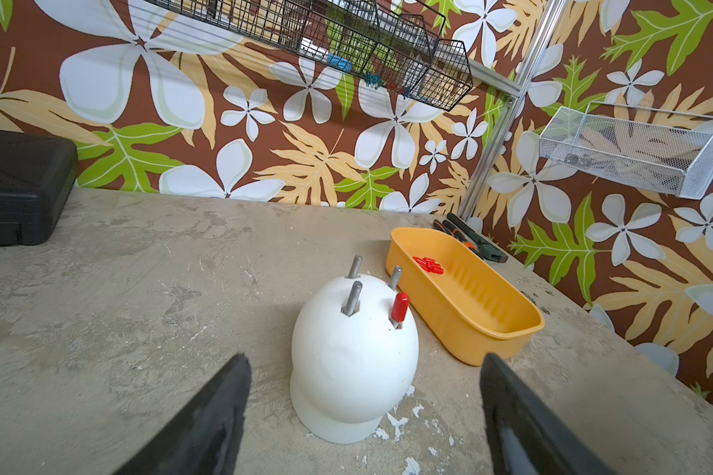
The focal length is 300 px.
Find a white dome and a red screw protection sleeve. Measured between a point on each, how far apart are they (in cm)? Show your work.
White dome: pixel (353, 355), depth ≈ 23.3 cm
Red screw protection sleeve: pixel (401, 306), depth ≈ 24.7 cm
Difference in the image plane ≈ 4.9 cm
Depth difference = 24.7 − 23.3 = 1.4 cm
Straight-line distance = √(difference in the image plane² + depth difference²) = √(4.9² + 1.4²) = 5.1 cm
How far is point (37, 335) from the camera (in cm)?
26.1
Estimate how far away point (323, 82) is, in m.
0.621
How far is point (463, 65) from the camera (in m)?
0.752
